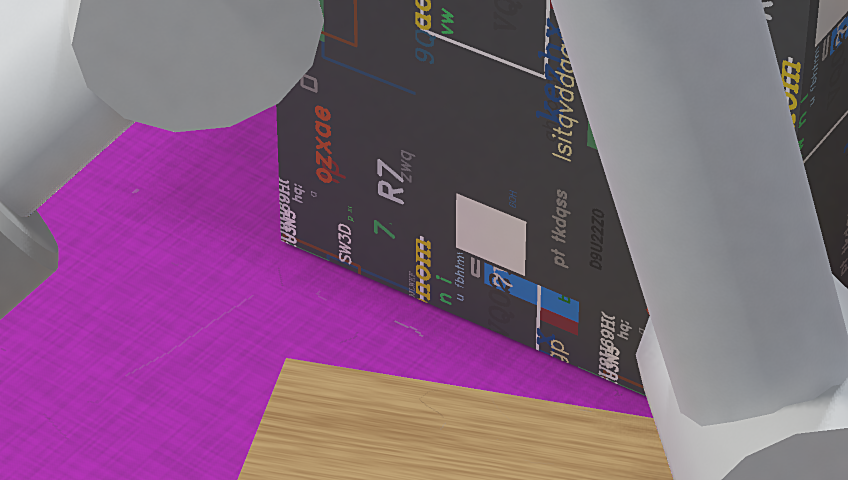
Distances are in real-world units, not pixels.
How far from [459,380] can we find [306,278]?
0.236ft

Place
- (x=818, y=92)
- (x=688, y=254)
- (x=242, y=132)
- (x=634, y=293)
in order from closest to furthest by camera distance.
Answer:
(x=688, y=254)
(x=818, y=92)
(x=634, y=293)
(x=242, y=132)

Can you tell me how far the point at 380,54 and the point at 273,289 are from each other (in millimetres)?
106

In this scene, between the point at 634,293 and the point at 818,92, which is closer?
the point at 818,92

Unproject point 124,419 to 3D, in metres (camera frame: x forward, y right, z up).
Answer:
(1.066, -0.096, -0.058)

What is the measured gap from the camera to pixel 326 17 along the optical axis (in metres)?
1.054

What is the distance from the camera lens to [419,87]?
41.28 inches

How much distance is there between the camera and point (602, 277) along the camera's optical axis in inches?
41.38

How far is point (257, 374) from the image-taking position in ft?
3.551

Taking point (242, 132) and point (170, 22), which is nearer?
point (170, 22)

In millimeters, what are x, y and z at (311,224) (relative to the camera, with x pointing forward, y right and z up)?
(1116, -38, 5)

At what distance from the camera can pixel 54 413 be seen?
1068 mm

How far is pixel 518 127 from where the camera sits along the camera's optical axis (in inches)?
40.70

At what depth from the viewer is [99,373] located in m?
1.083

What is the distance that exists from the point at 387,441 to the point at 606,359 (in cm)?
7.7

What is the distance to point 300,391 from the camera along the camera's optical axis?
3.525ft

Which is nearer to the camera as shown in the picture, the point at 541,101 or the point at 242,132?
the point at 541,101

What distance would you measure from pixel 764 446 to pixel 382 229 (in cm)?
33.2

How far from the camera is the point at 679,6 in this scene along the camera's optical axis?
70.5cm

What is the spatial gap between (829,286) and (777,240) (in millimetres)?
33

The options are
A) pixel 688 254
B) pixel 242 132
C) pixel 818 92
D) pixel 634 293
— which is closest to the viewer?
pixel 688 254

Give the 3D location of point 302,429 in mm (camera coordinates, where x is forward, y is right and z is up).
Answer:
(1061, -39, -61)

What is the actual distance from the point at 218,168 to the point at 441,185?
0.122 m
